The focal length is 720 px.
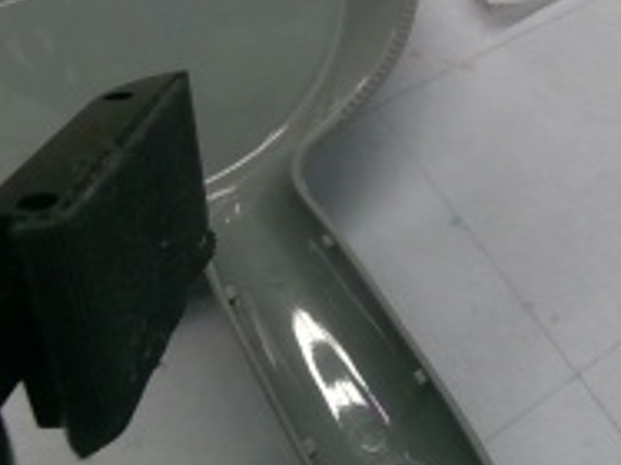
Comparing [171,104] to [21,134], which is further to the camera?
[21,134]

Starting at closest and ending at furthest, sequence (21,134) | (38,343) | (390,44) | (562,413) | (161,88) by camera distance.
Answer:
(38,343) < (161,88) < (562,413) < (390,44) < (21,134)

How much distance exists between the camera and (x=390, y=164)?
0.195 m

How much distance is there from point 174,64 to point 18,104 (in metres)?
0.042

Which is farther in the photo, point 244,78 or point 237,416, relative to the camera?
point 244,78

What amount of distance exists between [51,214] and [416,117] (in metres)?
0.141

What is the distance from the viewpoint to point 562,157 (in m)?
0.193

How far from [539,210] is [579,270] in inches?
0.76

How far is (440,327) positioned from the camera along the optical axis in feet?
0.573

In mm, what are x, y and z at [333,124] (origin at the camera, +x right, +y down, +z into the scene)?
(6, -28, 185)

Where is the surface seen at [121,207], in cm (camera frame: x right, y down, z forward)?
(-2.0, -0.3, 8.4)

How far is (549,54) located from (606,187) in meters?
0.048

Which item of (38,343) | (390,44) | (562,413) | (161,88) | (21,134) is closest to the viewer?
(38,343)

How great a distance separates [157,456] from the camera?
0.548 ft

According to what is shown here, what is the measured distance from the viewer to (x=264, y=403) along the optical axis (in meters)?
0.170

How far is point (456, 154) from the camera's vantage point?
0.195 m

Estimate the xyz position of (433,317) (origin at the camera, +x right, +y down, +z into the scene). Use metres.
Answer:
(0.030, 0.021, 0.176)

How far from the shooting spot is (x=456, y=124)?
7.86 inches

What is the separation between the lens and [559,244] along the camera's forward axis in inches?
7.16

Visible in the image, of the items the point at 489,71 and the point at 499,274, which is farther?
the point at 489,71

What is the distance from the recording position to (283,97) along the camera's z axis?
20.6cm

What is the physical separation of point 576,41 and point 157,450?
6.38 inches

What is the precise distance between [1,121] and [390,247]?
0.110 m
